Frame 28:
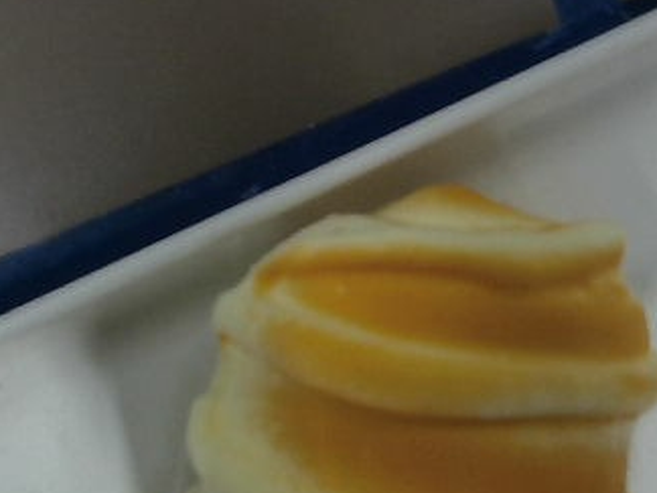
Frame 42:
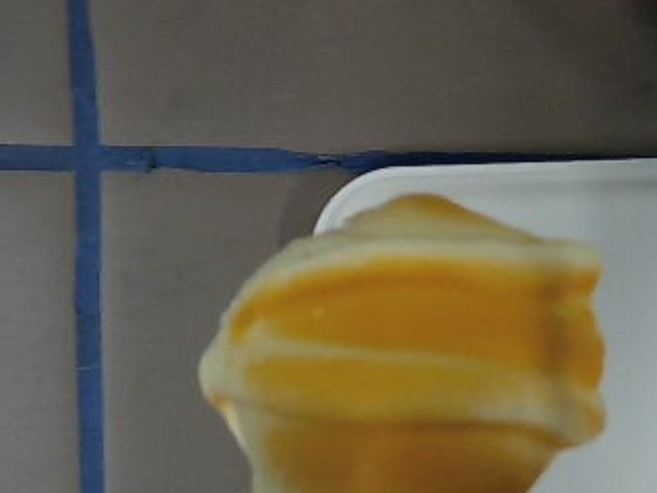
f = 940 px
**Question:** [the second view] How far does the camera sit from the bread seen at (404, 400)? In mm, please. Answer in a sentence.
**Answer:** Relative to the camera, the bread seen at (404, 400) sits at a depth of 132 mm.

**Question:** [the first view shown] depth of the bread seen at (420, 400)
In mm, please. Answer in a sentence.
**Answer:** In camera coordinates, the bread seen at (420, 400) has a depth of 117 mm.

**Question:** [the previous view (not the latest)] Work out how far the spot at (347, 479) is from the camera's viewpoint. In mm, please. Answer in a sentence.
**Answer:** The spot at (347, 479) has a depth from the camera of 118 mm.

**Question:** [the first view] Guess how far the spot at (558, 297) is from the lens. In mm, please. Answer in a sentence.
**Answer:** Seen from the camera, the spot at (558, 297) lies at a depth of 123 mm.

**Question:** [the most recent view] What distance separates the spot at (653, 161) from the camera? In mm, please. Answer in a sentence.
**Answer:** Measured from the camera, the spot at (653, 161) is 373 mm away.

